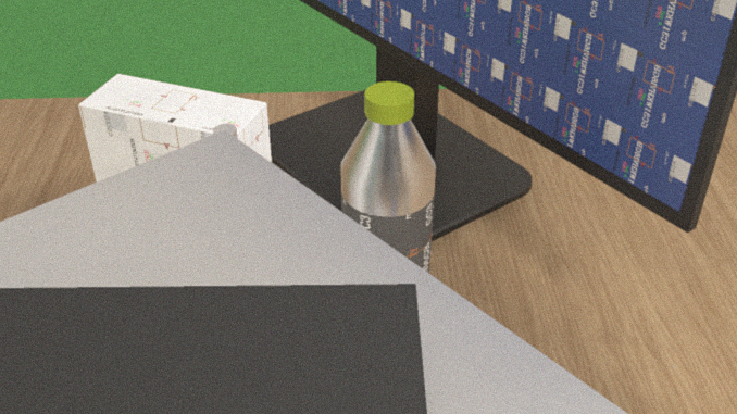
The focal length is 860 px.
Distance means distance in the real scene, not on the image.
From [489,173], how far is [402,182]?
0.763 ft

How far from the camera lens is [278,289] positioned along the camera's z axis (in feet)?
0.994

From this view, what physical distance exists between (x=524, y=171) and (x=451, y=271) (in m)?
0.142

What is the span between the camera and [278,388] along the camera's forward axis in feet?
0.874

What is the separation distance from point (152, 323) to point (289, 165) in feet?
1.538

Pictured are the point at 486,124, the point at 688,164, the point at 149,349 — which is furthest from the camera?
the point at 486,124

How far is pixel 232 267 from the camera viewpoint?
0.349 meters

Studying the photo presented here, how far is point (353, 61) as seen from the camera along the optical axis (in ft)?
9.534

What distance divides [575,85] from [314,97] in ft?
1.232

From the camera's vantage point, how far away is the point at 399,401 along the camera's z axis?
0.262 meters

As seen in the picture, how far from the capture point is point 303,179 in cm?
73.5

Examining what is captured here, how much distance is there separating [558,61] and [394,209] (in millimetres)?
143

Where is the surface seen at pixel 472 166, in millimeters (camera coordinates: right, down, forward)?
(91, -35, 751)

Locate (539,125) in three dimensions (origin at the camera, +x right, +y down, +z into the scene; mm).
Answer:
(117, -56, 586)

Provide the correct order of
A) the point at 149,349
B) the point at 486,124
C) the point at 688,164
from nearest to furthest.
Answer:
the point at 149,349, the point at 688,164, the point at 486,124

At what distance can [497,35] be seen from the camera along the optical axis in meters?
0.588

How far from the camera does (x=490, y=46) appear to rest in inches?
23.52

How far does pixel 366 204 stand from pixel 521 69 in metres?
0.146

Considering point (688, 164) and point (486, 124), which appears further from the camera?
point (486, 124)

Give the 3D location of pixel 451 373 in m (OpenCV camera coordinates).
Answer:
(0.030, 0.059, 0.303)

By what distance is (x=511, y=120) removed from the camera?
60.8 cm
